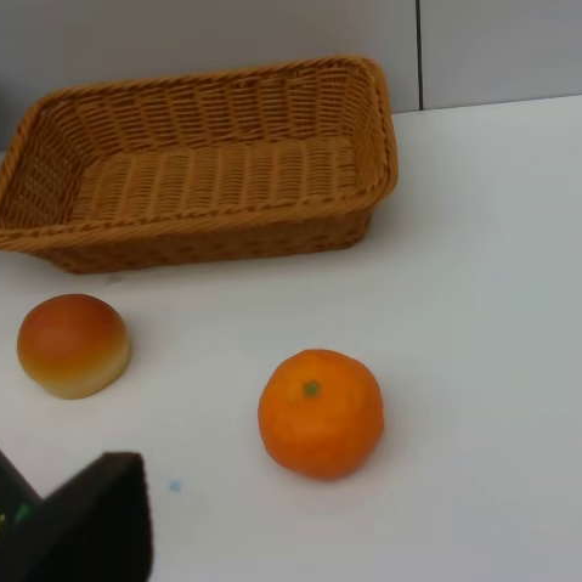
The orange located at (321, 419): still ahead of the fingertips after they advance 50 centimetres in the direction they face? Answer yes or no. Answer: No
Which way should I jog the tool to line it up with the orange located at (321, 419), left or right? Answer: Left
